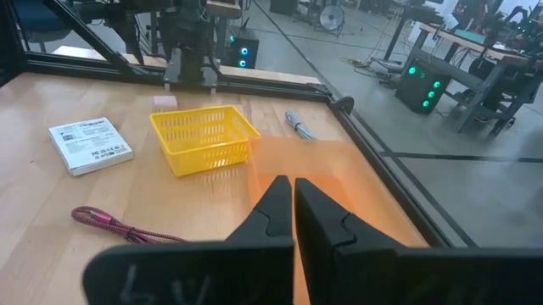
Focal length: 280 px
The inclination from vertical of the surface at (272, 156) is 11°.
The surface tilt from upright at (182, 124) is 12°.
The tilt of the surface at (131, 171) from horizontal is 0°.
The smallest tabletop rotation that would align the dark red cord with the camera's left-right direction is 12°.
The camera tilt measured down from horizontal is 35°.
